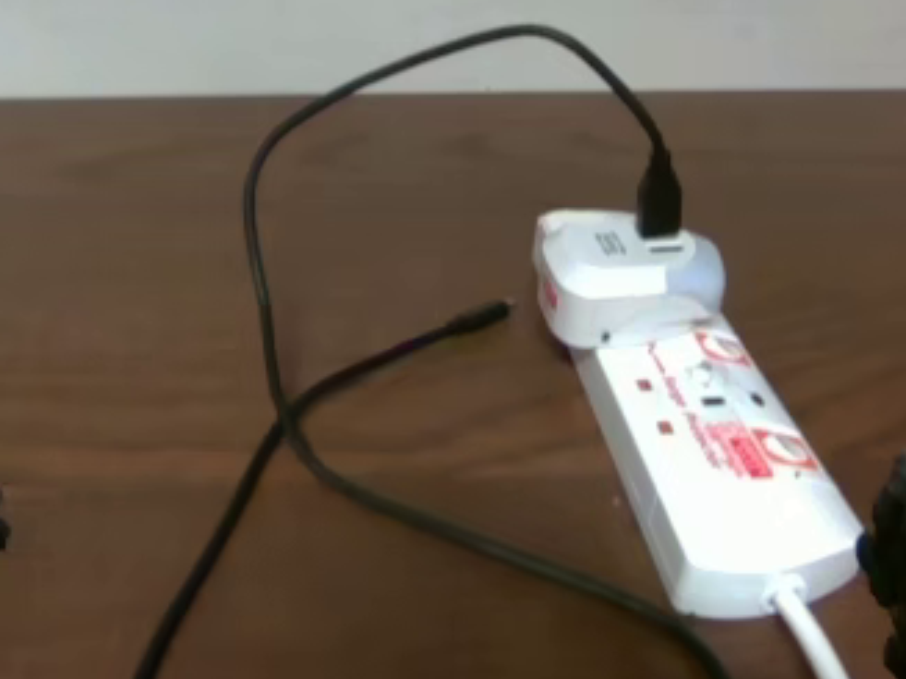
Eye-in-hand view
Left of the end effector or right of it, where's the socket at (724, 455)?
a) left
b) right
b

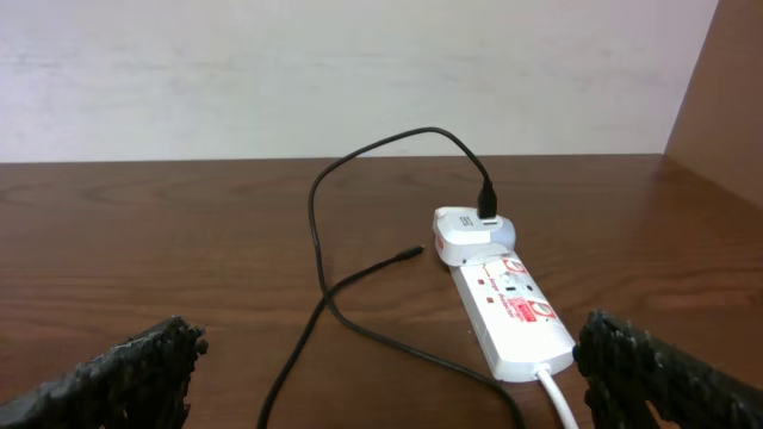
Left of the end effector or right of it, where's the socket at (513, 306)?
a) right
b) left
a

